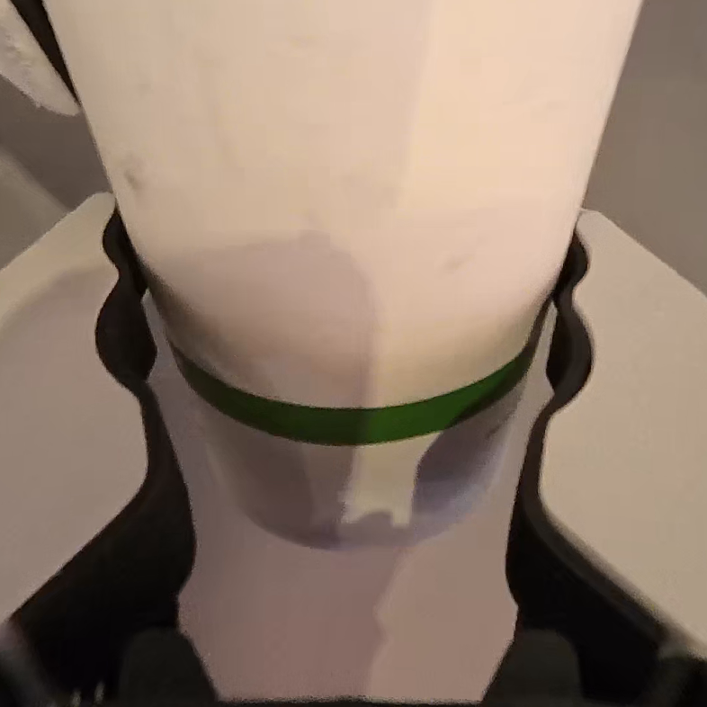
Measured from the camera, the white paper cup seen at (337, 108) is 0.07 metres away.
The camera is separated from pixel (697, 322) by 0.10 metres.
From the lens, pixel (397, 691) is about 0.27 metres away.
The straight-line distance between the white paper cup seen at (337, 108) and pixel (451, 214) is 0.02 metres.
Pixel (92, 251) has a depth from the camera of 0.11 metres.
